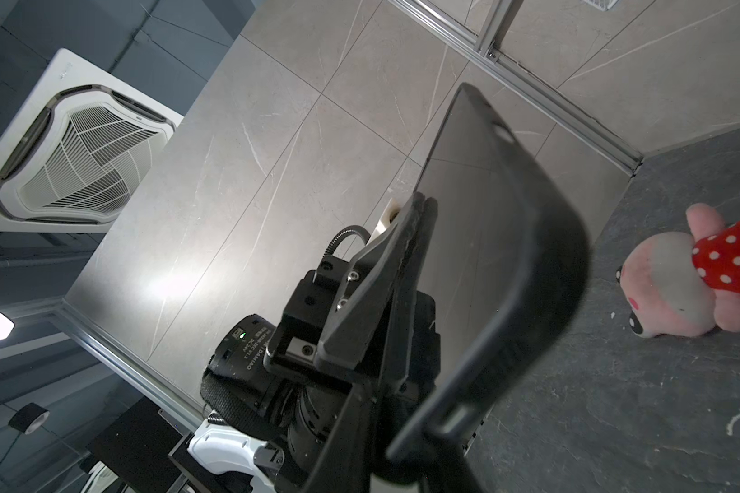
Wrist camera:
| jaw tips to the pink plush toy near 728,263 forward along the gripper's pointing direction | 19.3cm |
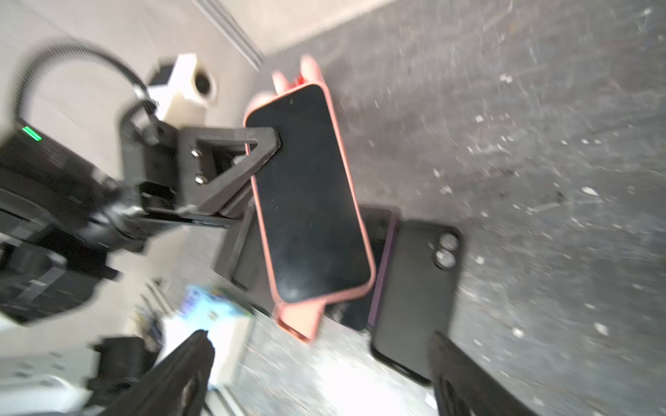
| jaw tips to the phone near 312,195 forward along the gripper's pointing direction | 9.1cm |
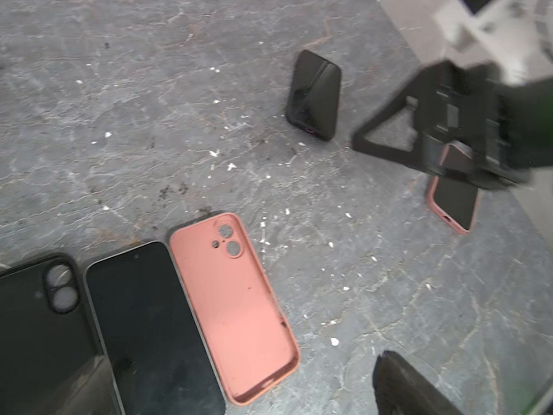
| jaw tips to the empty black case near 31,331 forward along the gripper's pointing direction | 9.8cm |
